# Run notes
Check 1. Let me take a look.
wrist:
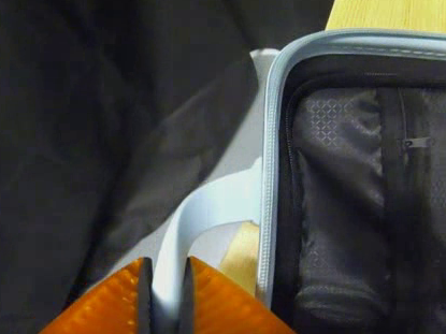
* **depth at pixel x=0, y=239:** 0.463 m
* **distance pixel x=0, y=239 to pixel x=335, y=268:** 0.514 m
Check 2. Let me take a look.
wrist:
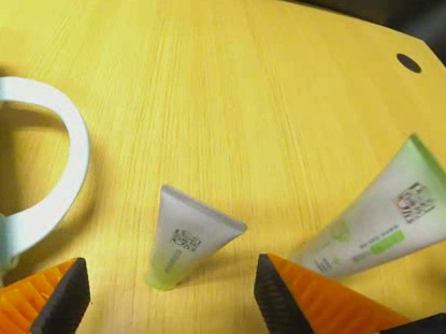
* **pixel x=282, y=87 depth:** 0.377 m
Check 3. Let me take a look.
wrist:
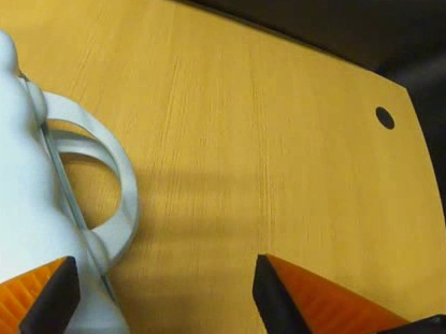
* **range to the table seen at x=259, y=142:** 0.450 m
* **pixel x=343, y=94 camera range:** 0.583 m
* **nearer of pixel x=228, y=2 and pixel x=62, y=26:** Pixel x=62, y=26
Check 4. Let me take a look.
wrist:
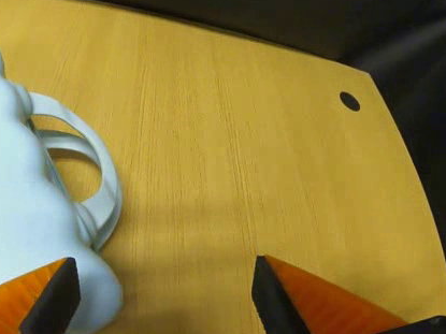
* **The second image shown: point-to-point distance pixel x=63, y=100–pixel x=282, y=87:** 0.244 m
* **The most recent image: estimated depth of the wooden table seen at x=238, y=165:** 0.451 m
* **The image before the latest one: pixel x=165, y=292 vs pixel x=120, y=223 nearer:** Pixel x=120, y=223
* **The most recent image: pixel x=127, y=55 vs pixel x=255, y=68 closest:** Pixel x=127, y=55
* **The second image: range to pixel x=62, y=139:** 0.259 m
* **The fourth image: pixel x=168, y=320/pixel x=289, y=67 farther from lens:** Pixel x=289, y=67
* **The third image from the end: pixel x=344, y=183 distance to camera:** 0.312 m
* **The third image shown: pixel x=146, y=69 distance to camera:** 0.431 m
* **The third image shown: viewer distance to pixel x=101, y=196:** 0.330 m
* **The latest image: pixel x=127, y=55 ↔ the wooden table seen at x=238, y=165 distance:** 0.257 m
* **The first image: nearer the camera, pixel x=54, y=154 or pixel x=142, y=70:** Pixel x=54, y=154
